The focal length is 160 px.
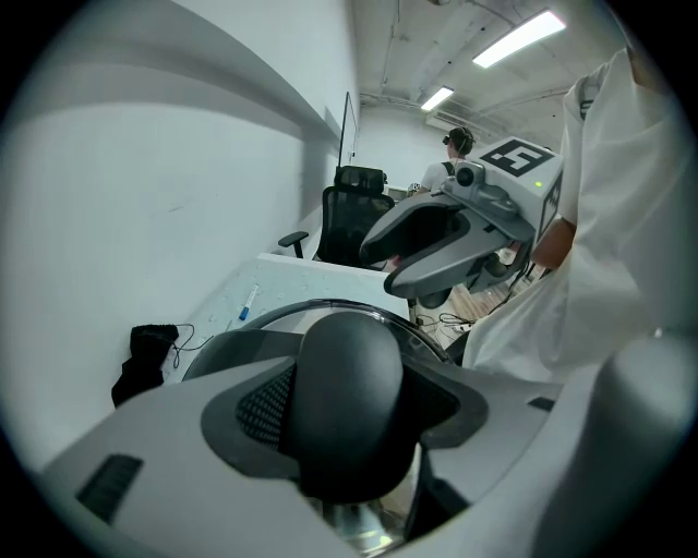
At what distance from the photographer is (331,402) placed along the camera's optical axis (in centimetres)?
7.1

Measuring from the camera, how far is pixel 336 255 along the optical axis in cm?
129.0

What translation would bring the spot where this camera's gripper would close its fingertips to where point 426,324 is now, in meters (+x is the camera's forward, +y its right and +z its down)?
(1.333, 0.739, 0.395)

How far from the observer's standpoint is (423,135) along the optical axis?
3.30 m

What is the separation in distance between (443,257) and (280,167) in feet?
3.58

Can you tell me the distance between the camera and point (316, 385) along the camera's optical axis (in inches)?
3.11

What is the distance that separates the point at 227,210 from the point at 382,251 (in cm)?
65.7

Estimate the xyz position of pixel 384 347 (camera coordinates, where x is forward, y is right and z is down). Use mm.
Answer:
(99, 23, 45)

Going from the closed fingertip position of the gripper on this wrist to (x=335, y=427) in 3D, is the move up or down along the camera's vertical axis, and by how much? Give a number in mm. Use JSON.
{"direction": "down", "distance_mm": 18}

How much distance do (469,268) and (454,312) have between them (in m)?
1.92

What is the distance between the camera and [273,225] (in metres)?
0.92

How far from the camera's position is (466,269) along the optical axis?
0.10 metres

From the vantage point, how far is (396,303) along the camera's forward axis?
53.6cm

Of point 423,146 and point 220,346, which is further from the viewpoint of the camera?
point 423,146

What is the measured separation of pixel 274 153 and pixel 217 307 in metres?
0.83

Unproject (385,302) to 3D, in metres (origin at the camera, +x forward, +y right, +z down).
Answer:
(0.535, 0.124, 0.085)

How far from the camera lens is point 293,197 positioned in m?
1.14

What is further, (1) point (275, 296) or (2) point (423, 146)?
(2) point (423, 146)

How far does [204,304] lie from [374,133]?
506.8 cm

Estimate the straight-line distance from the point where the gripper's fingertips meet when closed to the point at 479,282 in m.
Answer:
0.15

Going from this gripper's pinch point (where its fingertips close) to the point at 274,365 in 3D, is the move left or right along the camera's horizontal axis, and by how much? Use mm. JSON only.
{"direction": "left", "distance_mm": 48}

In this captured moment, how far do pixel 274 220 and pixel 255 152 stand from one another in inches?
16.04

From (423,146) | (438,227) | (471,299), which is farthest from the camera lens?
(423,146)

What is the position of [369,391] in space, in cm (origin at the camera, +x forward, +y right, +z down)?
(7.6, 1.1, 6.1)

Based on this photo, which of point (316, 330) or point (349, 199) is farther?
point (349, 199)

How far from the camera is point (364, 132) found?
11.513 feet

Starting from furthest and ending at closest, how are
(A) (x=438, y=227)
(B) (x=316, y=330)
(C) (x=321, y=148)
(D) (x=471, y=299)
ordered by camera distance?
(D) (x=471, y=299) > (C) (x=321, y=148) > (A) (x=438, y=227) > (B) (x=316, y=330)
